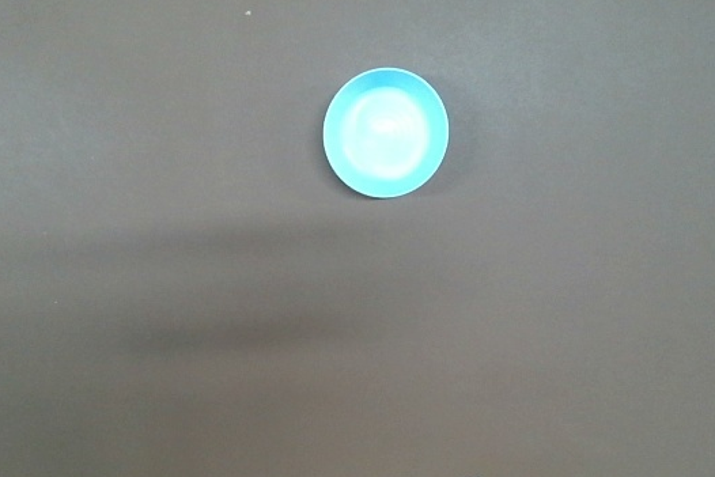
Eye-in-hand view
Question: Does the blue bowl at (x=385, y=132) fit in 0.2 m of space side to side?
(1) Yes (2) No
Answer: 1

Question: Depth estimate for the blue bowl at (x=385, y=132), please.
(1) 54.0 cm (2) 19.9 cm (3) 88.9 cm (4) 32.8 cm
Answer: 1

